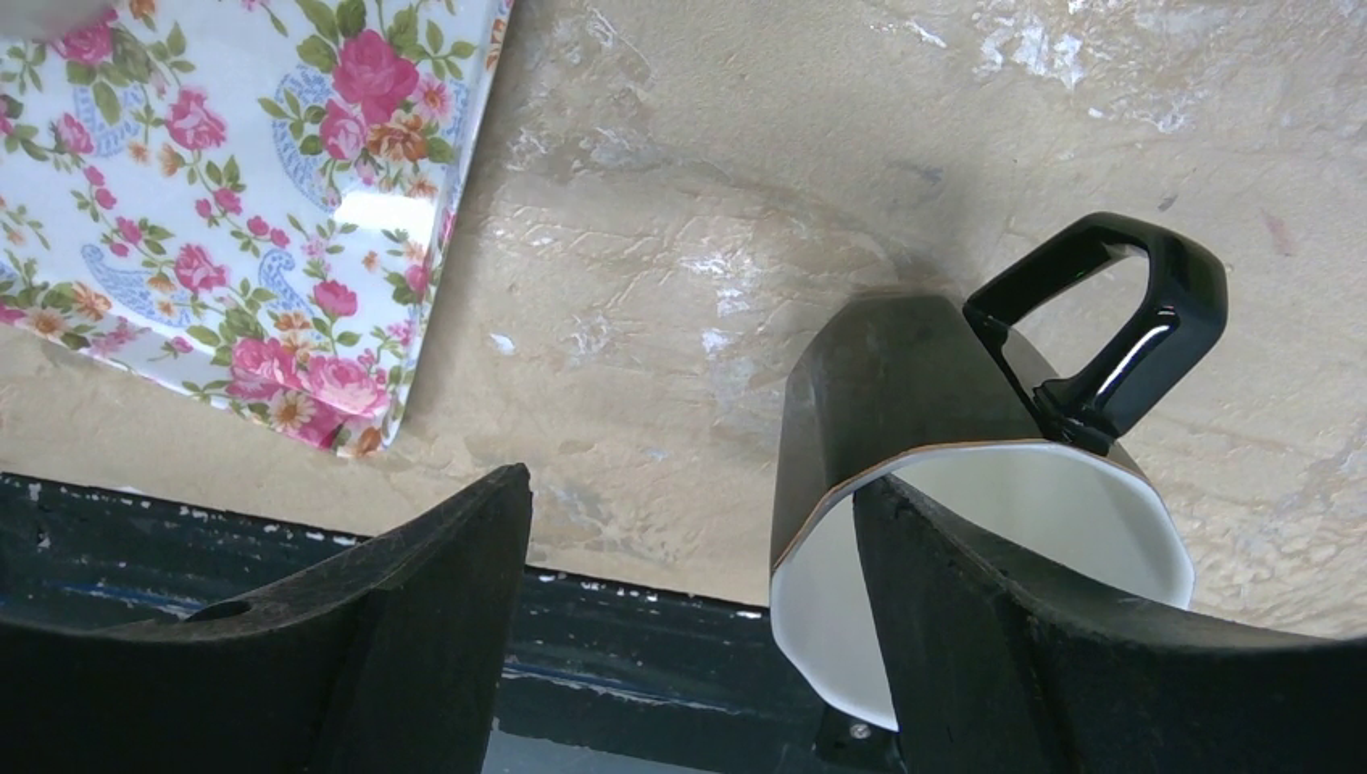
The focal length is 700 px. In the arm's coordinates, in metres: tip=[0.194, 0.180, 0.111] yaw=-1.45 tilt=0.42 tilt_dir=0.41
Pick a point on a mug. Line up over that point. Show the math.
Mug: at (927, 402)
Going straight down, the gripper lands at: (728, 350)
Offset right in the image ≈ 0.050 m
Offset up in the image ≈ 0.022 m (measured parallel to the ground, though from here the point appears below the landing spot)
Image right, in the arm's axes = (cos(yaw), sin(yaw)) = (cos(-1.45), sin(-1.45)) = (0.121, -0.993)
Image up, in the arm's axes = (-sin(yaw), cos(yaw)) = (0.993, 0.121)
Move = offset right × image right + offset up × image up = 0.050 × (0.121, -0.993) + 0.022 × (0.993, 0.121) = (0.028, -0.047) m
Goal = tip + move = (0.194, 0.180) + (0.028, -0.047) = (0.222, 0.133) m
Length of the move = √(0.028² + (-0.047)²) = 0.055 m
Lined up already (within 0.02 m)? 0.055 ≥ 0.02, so no
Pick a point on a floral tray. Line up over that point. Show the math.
Floral tray: at (239, 133)
Going straight down, the gripper lands at: (728, 350)
Offset right in the image ≈ -0.156 m
Offset up in the image ≈ 0.071 m
Image right, in the arm's axes = (cos(yaw), sin(yaw)) = (cos(-1.45), sin(-1.45)) = (0.121, -0.993)
Image up, in the arm's axes = (-sin(yaw), cos(yaw)) = (0.993, 0.121)
Move = offset right × image right + offset up × image up = -0.156 × (0.121, -0.993) + 0.071 × (0.993, 0.121) = (0.052, 0.163) m
Goal = tip + move = (0.194, 0.180) + (0.052, 0.163) = (0.246, 0.343) m
Length of the move = √(0.052² + 0.163²) = 0.171 m
Lined up already (within 0.02 m)? 0.171 ≥ 0.02, so no
